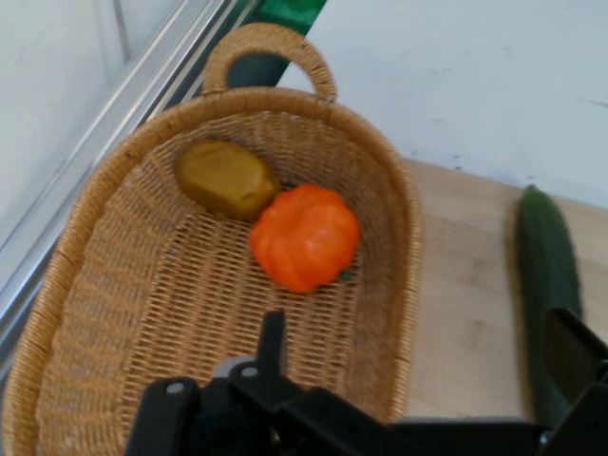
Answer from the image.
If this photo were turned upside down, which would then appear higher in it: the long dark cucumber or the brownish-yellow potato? The long dark cucumber.
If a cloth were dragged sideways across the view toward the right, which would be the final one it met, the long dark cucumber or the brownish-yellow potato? The long dark cucumber.
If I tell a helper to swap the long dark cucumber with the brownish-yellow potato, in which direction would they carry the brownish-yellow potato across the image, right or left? Right.
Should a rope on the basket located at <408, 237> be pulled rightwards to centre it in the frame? No.
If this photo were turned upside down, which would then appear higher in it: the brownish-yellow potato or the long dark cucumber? The long dark cucumber.
